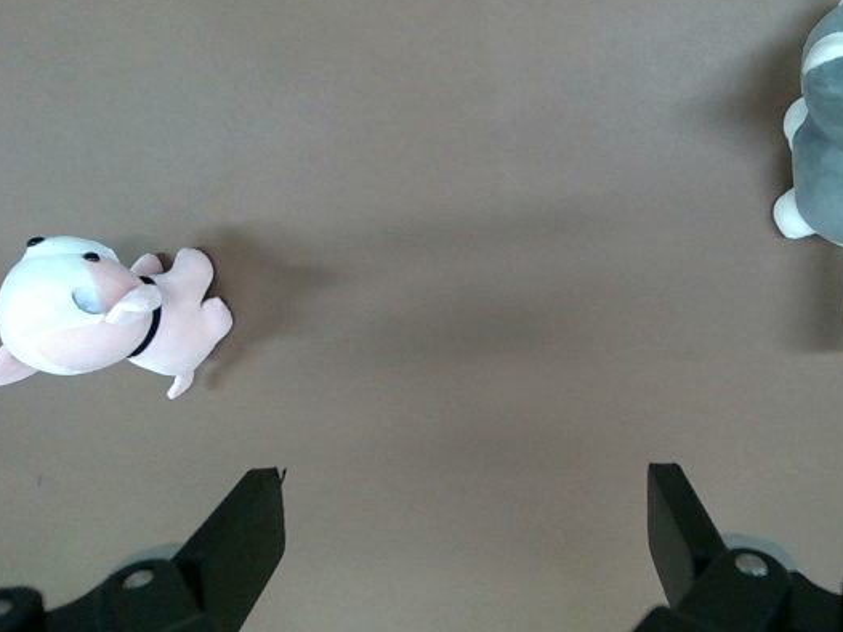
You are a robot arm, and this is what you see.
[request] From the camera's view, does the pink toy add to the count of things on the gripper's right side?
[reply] no
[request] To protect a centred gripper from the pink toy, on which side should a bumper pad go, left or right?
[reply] left
